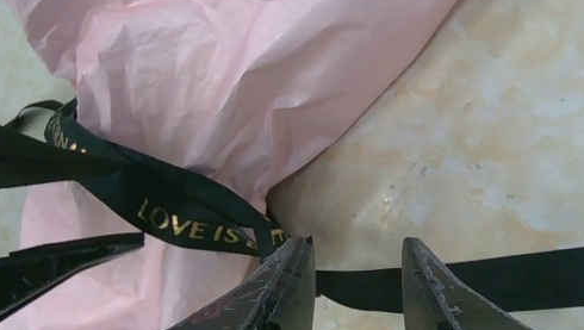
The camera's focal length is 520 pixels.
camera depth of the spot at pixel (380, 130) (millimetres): 279
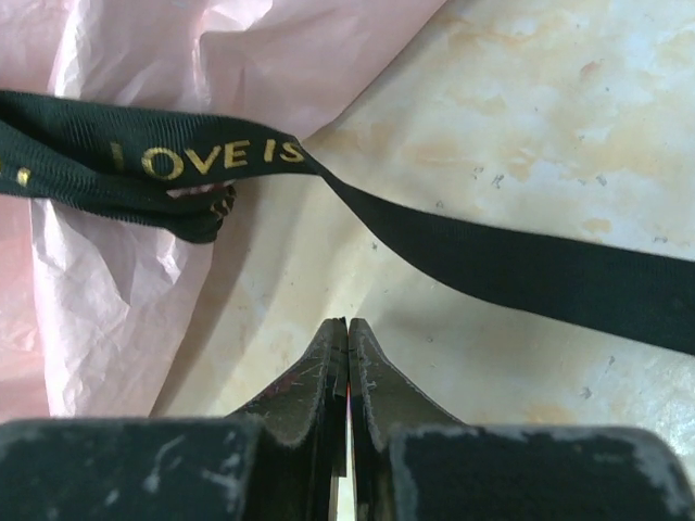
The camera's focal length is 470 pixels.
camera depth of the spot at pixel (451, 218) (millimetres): 148
